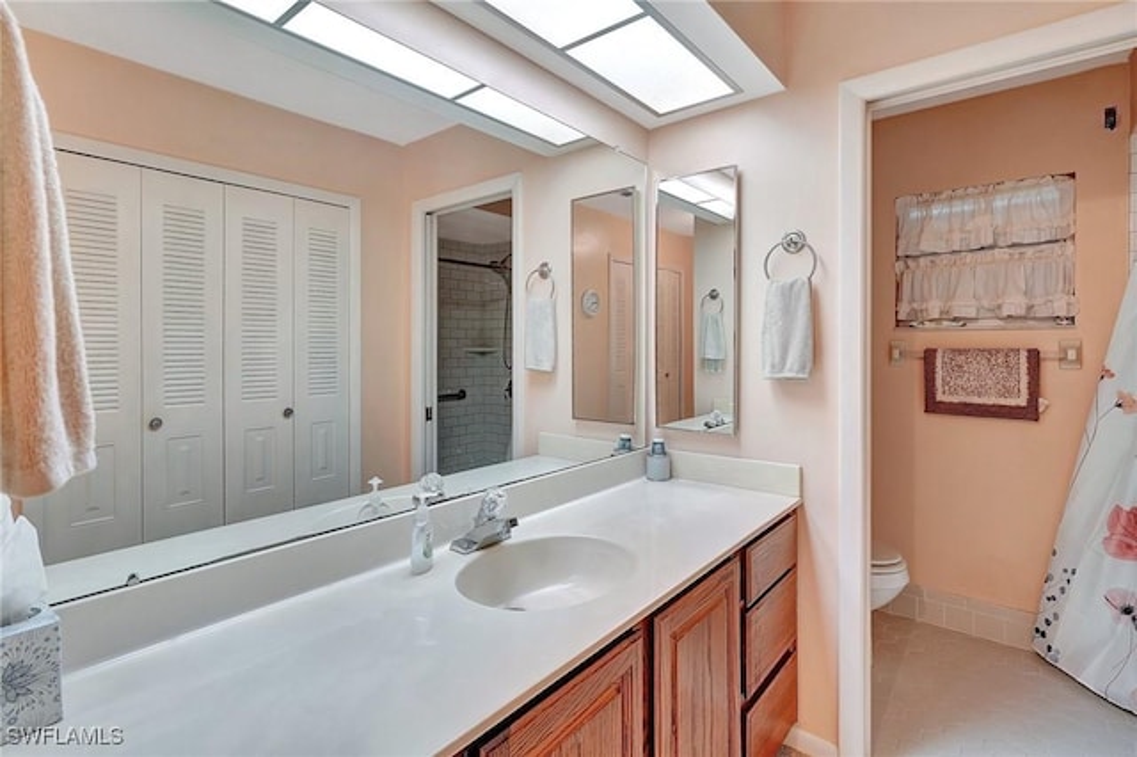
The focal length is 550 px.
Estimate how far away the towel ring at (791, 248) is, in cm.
180.1
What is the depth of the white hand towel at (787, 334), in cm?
178.0
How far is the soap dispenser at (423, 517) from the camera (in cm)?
121.7
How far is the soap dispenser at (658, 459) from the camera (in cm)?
206.6
